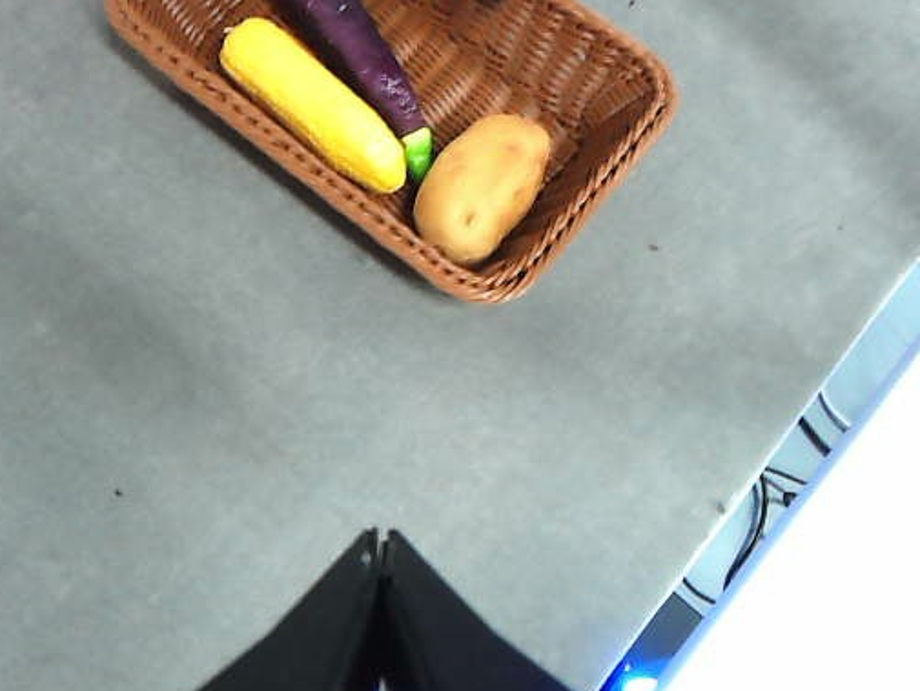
<question>Width across the tan potato at (480,188), please.
[a] 6 centimeters
[b] 3 centimeters</question>
<answer>a</answer>
<question>Estimate, in the real 3D scene, the distance from the yellow corn cob at (314,103) to the dark purple vegetable at (339,28).
[a] 3 centimeters
[b] 5 centimeters</question>
<answer>b</answer>
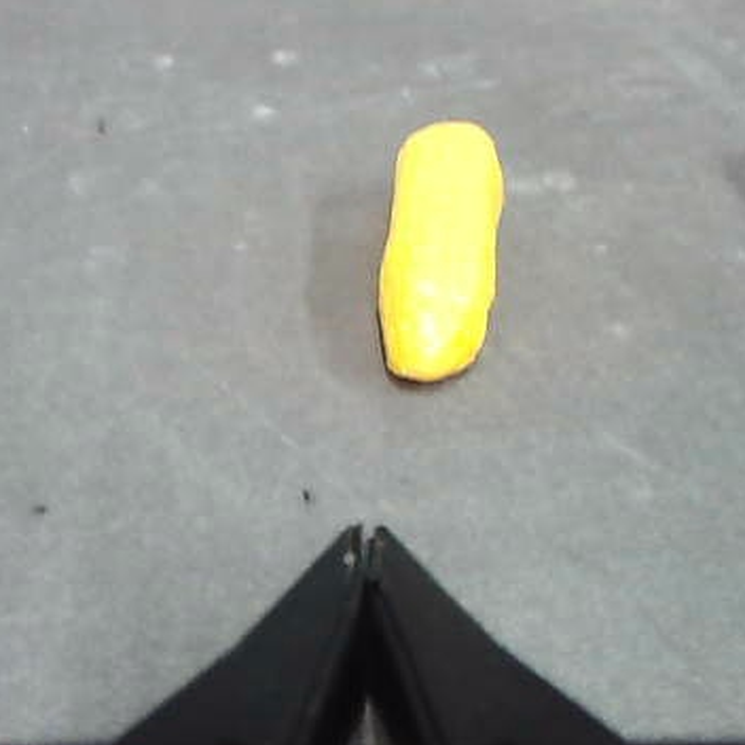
<question>Width across the corn at (439,246), please.
[a] 4 centimeters
[b] 18 centimeters
[c] 8 centimeters</question>
<answer>a</answer>
